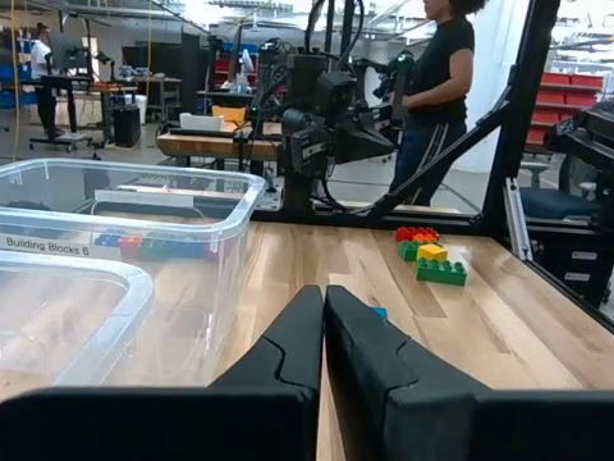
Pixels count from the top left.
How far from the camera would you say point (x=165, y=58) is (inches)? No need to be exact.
approx. 166 in
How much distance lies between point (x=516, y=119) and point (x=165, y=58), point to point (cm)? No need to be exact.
approx. 426 cm
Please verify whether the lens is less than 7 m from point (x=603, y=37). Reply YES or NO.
YES
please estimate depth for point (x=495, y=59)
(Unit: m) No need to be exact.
approx. 4.54 m
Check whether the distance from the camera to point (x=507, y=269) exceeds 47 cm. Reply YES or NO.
YES
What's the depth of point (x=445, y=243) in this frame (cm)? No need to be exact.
approx. 72 cm
